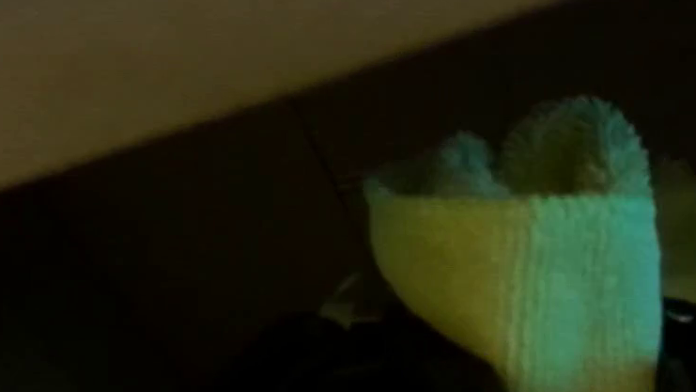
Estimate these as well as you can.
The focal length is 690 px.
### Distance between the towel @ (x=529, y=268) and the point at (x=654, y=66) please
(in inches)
12.1

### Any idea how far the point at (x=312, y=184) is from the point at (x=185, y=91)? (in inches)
12.5

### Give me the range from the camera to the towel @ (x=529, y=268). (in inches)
4.1

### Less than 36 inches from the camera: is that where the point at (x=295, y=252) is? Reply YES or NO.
YES

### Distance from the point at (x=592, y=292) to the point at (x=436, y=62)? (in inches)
11.0

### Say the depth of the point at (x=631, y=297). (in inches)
4.2

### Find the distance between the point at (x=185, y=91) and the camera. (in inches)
4.1

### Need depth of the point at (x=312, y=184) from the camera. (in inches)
16.5

